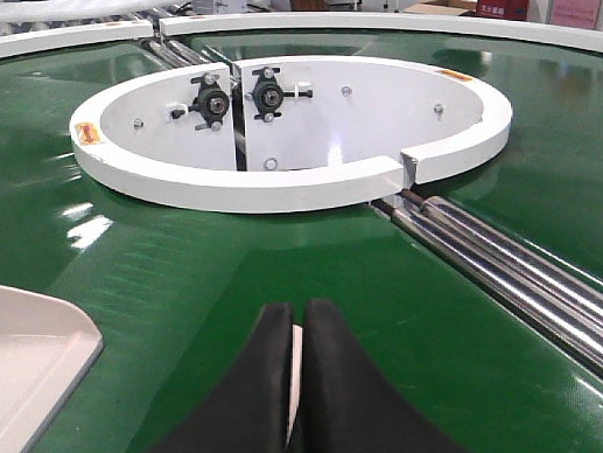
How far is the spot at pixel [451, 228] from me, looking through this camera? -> About 60.6 centimetres
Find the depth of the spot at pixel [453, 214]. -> About 63.1 centimetres
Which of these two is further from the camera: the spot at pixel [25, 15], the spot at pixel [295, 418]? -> The spot at pixel [25, 15]
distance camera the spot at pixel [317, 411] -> About 9.4 centimetres
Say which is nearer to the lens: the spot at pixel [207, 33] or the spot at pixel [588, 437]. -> The spot at pixel [588, 437]
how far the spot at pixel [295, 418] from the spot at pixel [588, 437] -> About 32.3 centimetres
